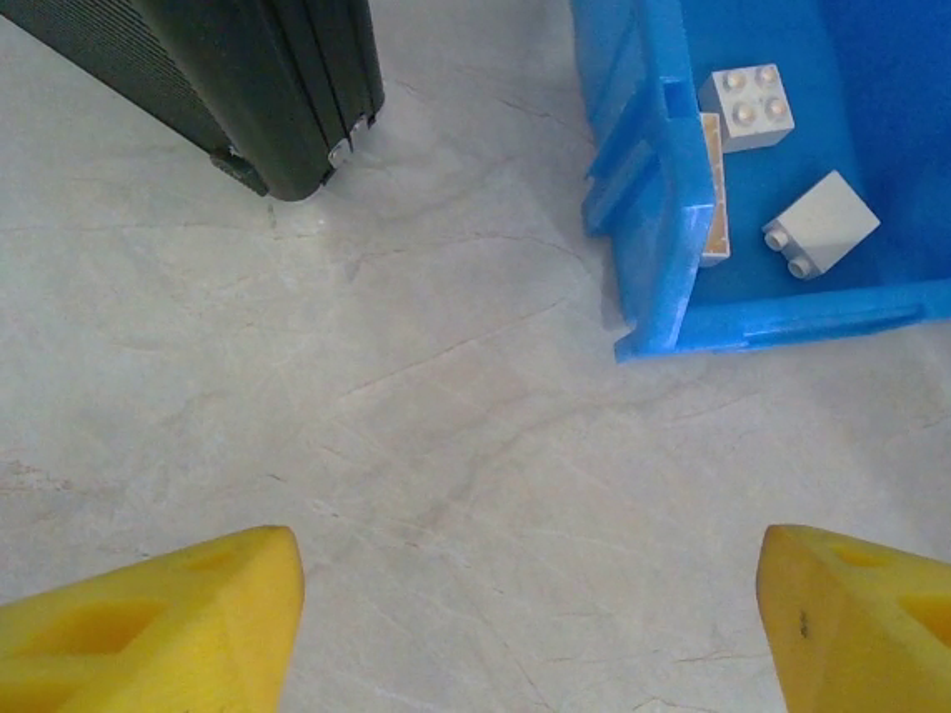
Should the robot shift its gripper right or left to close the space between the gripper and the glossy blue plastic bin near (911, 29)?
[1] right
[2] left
1
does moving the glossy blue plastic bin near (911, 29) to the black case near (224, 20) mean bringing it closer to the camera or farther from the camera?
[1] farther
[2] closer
2
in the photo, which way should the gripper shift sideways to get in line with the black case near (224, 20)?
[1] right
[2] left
2
